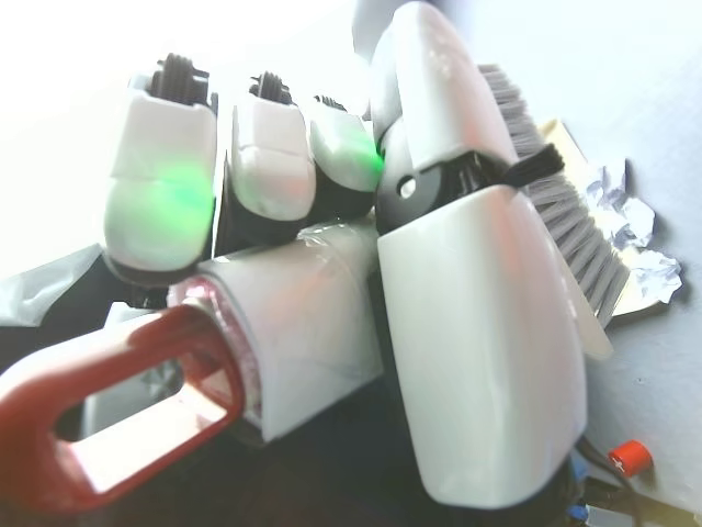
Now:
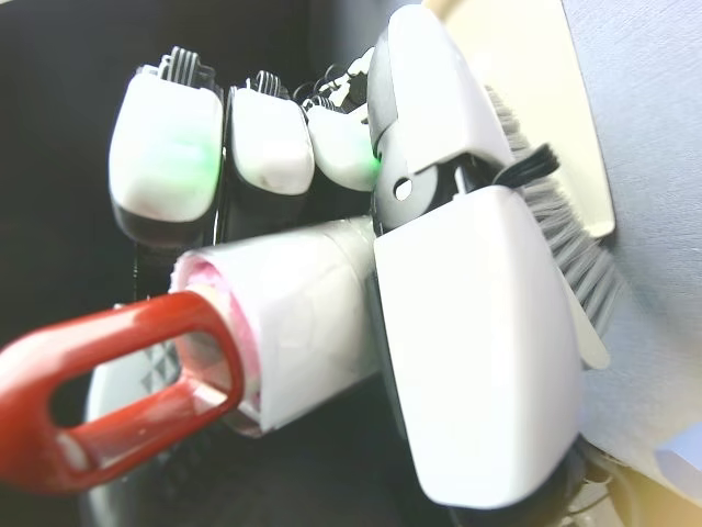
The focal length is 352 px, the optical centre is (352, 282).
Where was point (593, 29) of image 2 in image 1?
[612, 181]
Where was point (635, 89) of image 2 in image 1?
[648, 213]
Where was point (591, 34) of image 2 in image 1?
[611, 184]
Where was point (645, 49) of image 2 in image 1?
[647, 191]
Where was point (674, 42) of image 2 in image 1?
[663, 186]
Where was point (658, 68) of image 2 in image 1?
[658, 200]
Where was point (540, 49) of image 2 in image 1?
[579, 194]
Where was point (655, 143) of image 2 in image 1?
[671, 244]
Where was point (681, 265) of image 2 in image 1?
out of view
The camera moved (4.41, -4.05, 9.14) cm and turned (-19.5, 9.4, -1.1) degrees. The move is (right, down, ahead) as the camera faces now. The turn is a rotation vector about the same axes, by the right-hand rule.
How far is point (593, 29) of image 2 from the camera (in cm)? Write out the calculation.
Same point in image 1: (612, 181)
Lens distortion: too large to triangulate
Depth by eye: about 15.8 cm
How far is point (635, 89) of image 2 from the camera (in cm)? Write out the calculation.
Same point in image 1: (648, 213)
Lens distortion: too large to triangulate
Depth by eye: about 15.4 cm
